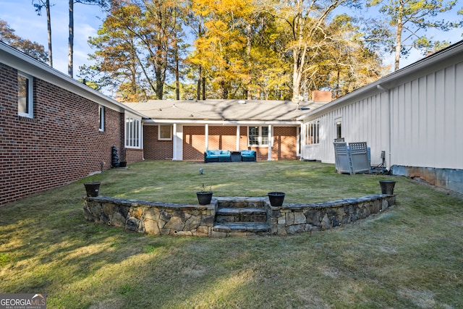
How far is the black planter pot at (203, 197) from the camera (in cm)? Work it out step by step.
Edges: (196, 195), (212, 195)
Physical span ≈ 26.4 cm
Span in the image = 212 − 196 = 16 px
Focal length ≈ 270 px
Depth = focal length × physical span / span in the image = 270 × 26.4 / 16 = 445.5 cm
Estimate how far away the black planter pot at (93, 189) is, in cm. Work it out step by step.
Edges: (83, 184), (100, 184)
Physical span ≈ 30.8 cm
Span in the image = 100 − 83 = 17 px
Depth = focal length × physical span / span in the image = 270 × 30.8 / 17 = 489.2 cm
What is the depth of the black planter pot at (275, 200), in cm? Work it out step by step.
Edges: (267, 194), (285, 194)
Physical span ≈ 28.0 cm
Span in the image = 285 − 267 = 18 px
Depth = focal length × physical span / span in the image = 270 × 28.0 / 18 = 420.0 cm
